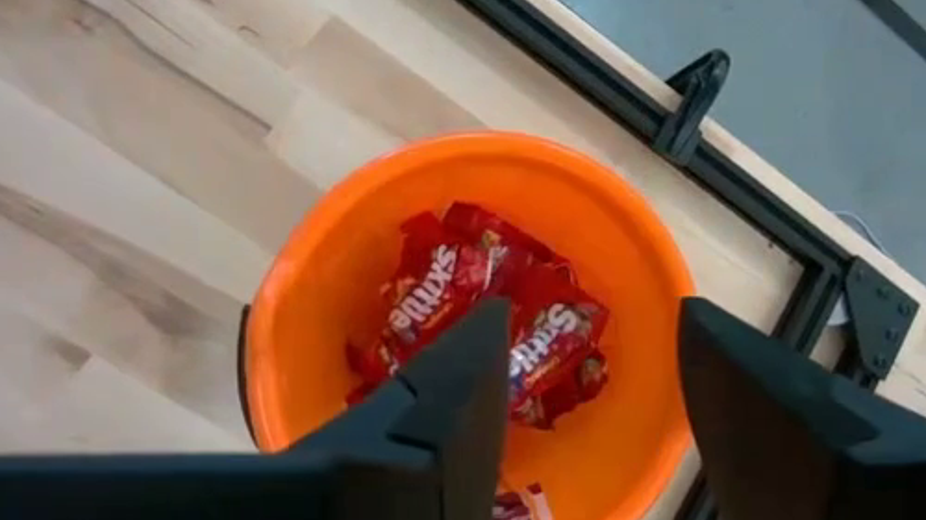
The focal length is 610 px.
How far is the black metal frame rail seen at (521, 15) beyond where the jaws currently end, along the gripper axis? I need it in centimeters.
Around 28.8 centimeters

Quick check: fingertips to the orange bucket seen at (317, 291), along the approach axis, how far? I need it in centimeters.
Around 10.9 centimeters

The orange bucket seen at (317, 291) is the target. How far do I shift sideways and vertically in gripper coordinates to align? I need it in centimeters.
10.0 centimeters left, 4.6 centimeters down

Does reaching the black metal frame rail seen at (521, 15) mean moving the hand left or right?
Left

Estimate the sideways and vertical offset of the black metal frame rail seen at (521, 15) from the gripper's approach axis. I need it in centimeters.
3.0 centimeters left, 4.9 centimeters up

